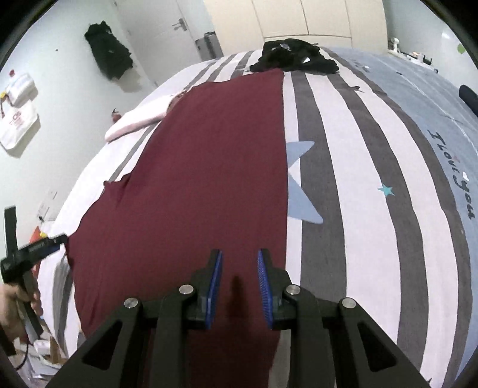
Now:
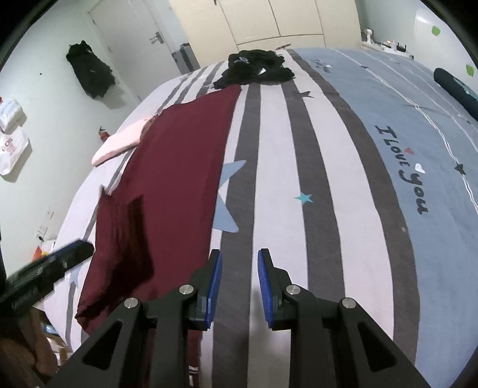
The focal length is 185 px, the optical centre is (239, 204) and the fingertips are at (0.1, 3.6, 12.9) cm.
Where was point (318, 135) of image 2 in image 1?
[381, 127]
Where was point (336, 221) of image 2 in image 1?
[416, 218]
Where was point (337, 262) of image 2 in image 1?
[421, 260]
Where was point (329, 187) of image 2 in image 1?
[405, 182]
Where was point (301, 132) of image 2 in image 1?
[365, 122]
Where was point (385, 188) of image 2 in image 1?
[446, 190]
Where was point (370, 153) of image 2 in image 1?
[430, 155]
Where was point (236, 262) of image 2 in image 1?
[323, 258]
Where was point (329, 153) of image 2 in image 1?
[397, 147]
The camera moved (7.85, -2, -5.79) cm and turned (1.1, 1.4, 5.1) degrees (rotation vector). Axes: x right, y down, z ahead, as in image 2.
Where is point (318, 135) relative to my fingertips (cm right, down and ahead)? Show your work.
Same point in image 1: (381, 127)
Lens distortion: too large to triangulate
Depth by eye: about 27.9 cm
Right of the camera: about 13.4 cm
Down from the camera: about -11.8 cm
From the fingertips = (right, down, depth) - fingertips = (13.4, -11.8, 27.9) - (0.1, 3.6, 12.9) = (13.3, -15.4, 15.0) cm
Would the fingertips close on that exact spot? no
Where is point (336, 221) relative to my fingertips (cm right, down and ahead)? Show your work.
Same point in image 1: (416, 218)
Lens distortion: too large to triangulate
Depth by eye: about 19.1 cm
Right of the camera: about 11.2 cm
Down from the camera: about 2.0 cm
From the fingertips = (right, down, depth) - fingertips = (11.2, 2.0, 19.1) - (0.1, 3.6, 12.9) = (11.1, -1.6, 6.2) cm
Would the fingertips close on that exact spot? no
